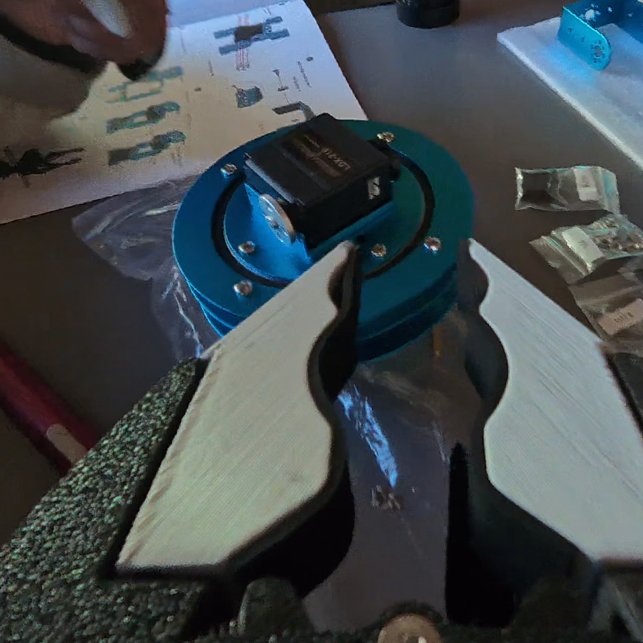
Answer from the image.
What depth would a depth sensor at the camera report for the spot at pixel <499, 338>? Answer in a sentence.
From where the picture was taken, the spot at pixel <499, 338> is about 0.093 m away.
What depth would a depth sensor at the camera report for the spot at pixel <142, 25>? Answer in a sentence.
From where the picture was taken, the spot at pixel <142, 25> is about 0.273 m away.
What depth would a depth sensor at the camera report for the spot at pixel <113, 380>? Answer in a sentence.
From where the picture was taken, the spot at pixel <113, 380> is about 0.283 m away.
